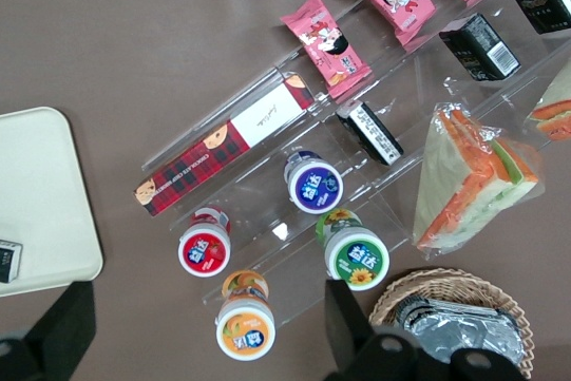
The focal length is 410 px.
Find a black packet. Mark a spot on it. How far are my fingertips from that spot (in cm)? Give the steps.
Where the fingertips would meet: at (213, 284), depth ≈ 15.5 cm
Black packet: at (472, 39), depth ≈ 42.1 cm
Forward = object depth - fingertip depth = 42.1 - 15.5 = 26.6 cm
Right of the fingertips ≈ 25.3 cm
Down from the fingertips ≈ -16.3 cm
Distance = √(forward² + right² + down²) = √(26.6² + 25.3² + (-16.3)²) = 40.2 cm
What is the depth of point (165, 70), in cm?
57.0
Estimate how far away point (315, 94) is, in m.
0.56
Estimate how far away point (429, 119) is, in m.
0.57
